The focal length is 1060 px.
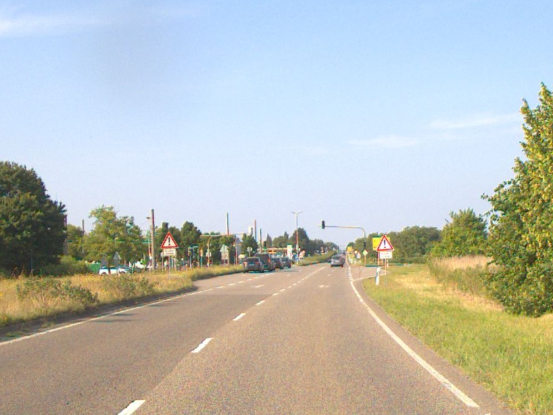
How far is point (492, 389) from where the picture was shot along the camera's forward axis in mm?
12155

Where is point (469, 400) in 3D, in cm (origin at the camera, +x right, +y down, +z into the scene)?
(205, 196, 1116)

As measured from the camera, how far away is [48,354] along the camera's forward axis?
54.1 feet

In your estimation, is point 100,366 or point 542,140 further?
point 542,140

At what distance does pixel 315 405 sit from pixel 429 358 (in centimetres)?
536

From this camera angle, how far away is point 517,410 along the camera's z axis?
10642mm

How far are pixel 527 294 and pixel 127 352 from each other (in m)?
12.8

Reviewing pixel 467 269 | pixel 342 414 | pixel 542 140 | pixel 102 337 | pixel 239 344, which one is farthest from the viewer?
pixel 467 269

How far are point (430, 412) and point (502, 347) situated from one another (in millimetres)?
5009

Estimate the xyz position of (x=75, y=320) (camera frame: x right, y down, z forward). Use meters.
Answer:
(-4.68, 2.52, 24.93)

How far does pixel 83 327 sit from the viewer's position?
74.5ft

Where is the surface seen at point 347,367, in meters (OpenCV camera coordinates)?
(0.97, 2.09, 14.39)

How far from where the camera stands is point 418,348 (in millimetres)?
17692

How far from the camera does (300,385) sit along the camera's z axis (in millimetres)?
12536

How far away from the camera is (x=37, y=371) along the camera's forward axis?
14006 mm

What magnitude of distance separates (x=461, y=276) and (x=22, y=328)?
3222 centimetres

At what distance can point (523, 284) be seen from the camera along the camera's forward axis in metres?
25.7

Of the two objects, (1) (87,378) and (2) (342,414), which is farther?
(1) (87,378)

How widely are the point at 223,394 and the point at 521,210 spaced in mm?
16707

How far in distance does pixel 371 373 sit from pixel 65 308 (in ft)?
47.7

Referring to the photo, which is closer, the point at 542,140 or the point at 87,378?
the point at 87,378

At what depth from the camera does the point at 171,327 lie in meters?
22.9

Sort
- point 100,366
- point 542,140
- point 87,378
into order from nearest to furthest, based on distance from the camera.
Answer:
point 87,378
point 100,366
point 542,140
